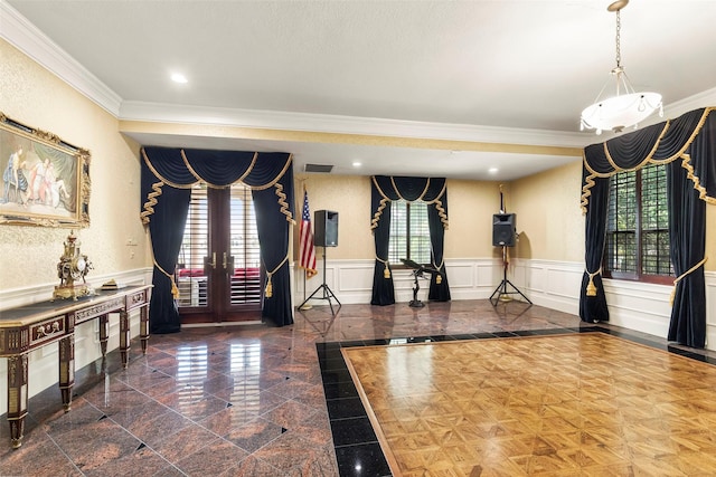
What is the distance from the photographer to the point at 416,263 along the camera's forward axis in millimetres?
6699

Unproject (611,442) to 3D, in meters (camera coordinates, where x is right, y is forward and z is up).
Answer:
(1.54, 2.01, -1.24)

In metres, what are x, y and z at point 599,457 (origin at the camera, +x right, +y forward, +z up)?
(1.37, 1.87, -1.24)

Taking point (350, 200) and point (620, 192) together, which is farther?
point (350, 200)

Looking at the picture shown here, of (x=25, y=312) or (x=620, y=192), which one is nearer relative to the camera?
(x=25, y=312)

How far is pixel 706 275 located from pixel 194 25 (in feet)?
18.8

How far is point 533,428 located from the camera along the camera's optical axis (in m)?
2.17

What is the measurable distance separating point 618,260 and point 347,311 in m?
4.27

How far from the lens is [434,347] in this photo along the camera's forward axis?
3.85 m

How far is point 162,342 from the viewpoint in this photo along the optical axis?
4.12 m

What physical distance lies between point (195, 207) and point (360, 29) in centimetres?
350

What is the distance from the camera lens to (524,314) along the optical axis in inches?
218

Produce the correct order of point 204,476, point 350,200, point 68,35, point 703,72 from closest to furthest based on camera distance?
point 204,476 < point 68,35 < point 703,72 < point 350,200

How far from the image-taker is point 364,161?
5.42 metres

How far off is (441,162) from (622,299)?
3.33 meters

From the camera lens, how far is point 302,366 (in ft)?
10.8

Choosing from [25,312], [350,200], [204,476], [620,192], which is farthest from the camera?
[350,200]

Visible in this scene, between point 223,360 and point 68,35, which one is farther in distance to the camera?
point 223,360

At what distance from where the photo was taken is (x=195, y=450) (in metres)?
1.98

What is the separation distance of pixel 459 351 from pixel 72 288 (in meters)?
3.74

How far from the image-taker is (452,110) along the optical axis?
13.8ft

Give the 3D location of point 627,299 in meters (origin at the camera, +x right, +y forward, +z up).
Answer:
(3.81, 4.69, -0.87)

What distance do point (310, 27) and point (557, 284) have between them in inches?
222
